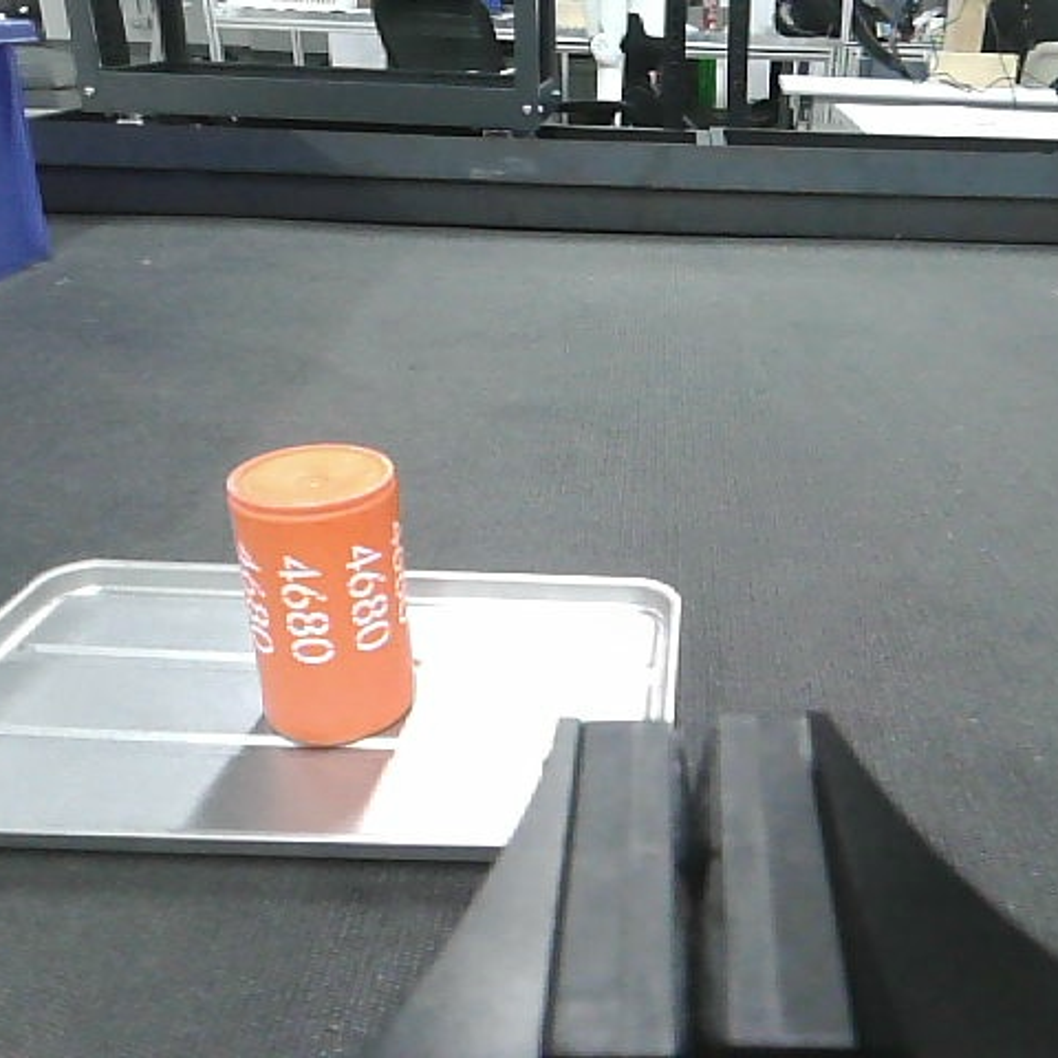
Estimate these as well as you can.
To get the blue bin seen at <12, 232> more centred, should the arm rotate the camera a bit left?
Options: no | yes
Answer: yes
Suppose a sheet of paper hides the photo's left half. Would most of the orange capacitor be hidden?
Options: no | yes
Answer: yes
